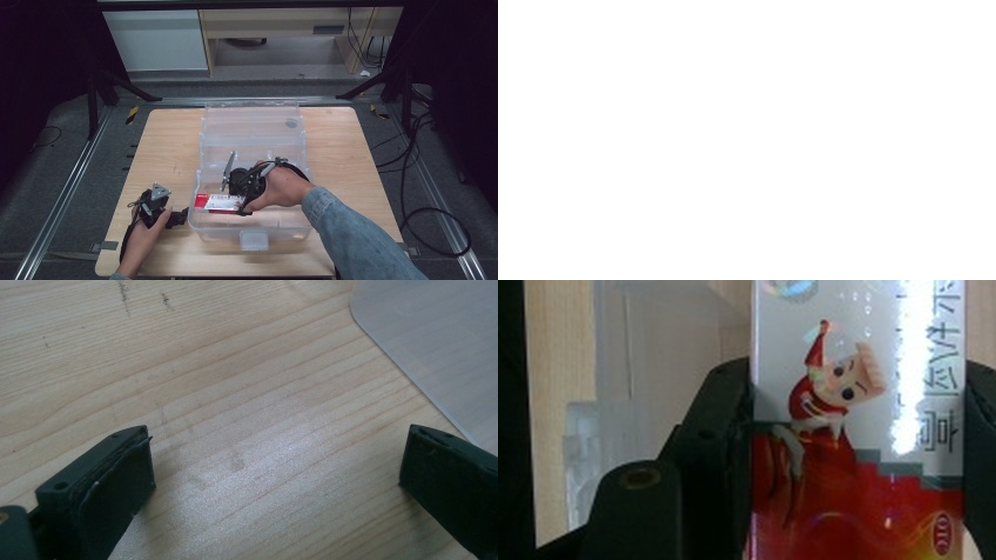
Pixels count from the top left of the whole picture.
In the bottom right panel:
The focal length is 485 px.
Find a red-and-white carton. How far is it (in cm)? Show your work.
Position in the image: (859, 320)
Edge pixels: (752, 336), (963, 336)
Size in pixels = 963 - 752 = 211 px
True size ≈ 4.0 cm
Distance = focal length · true size / size in pixels = 485 · 4.0 / 211 = 9.2 cm
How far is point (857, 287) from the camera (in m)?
0.091
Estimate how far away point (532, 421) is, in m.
0.214
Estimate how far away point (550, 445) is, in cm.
21.5
